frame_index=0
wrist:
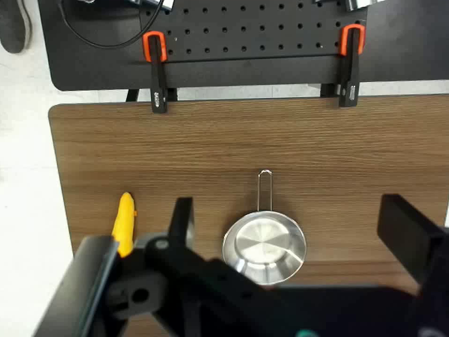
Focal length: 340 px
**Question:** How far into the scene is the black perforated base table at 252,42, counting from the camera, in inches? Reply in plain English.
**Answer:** 17.8 inches from the camera.

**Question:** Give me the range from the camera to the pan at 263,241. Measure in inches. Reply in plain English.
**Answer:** It's about 22.6 inches away.

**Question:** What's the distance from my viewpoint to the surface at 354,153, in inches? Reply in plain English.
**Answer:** Maybe 20.4 inches.

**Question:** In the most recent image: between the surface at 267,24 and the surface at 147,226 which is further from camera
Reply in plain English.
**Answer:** That's the surface at 147,226.

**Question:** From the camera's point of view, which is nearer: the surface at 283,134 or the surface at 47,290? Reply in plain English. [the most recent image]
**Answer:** Pretty sure it's the surface at 283,134.

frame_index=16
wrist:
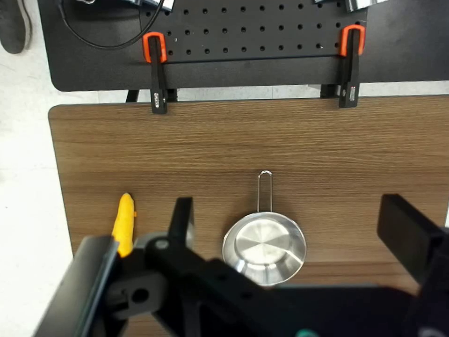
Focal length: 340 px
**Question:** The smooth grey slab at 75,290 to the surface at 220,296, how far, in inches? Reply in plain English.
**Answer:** Best guess: 1.6 inches.

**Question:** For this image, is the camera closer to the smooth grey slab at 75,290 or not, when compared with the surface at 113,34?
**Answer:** yes

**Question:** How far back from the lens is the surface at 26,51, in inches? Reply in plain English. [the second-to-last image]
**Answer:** I'd estimate 45.5 inches.

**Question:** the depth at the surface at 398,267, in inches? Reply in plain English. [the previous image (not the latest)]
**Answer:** Its depth is about 23.0 inches.

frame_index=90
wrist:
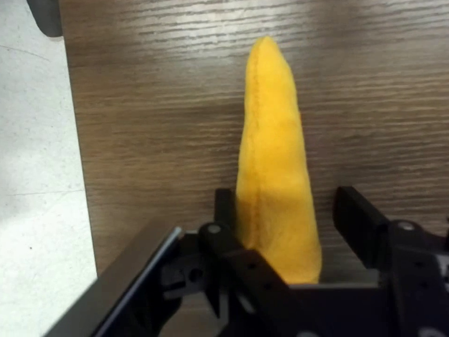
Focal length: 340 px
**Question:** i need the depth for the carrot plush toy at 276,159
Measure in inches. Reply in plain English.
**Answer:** The depth is 5.7 inches.

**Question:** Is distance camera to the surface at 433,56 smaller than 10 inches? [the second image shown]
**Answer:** no

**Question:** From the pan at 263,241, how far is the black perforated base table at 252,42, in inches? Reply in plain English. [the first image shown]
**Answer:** Best guess: 12.4 inches.

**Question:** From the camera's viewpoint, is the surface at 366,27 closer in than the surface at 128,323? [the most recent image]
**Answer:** no

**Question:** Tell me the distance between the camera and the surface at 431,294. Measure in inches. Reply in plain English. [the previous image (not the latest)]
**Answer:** Depth: 3.3 inches.

